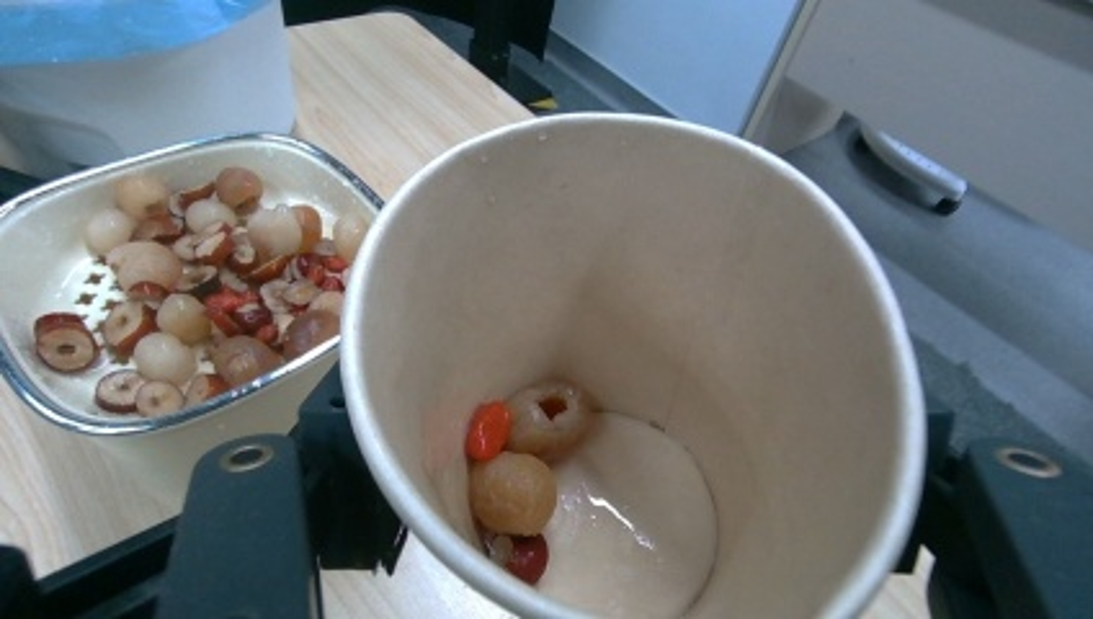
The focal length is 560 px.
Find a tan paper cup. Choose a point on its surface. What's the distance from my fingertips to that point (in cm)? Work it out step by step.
Where the fingertips would meet: at (589, 341), depth ≈ 11.2 cm
Tan paper cup: at (609, 251), depth ≈ 12.1 cm
Ahead = object depth - fingertip depth = 12.1 - 11.2 = 0.9 cm
Right of the fingertips ≈ 0.5 cm
Down from the fingertips ≈ -1.9 cm
Total distance = √(ahead² + right² + down²) = √(0.9² + 0.5² + (-1.9)²) = 2.2 cm
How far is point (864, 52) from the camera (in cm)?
121.8
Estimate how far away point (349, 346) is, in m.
0.068
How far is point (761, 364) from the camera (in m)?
0.103
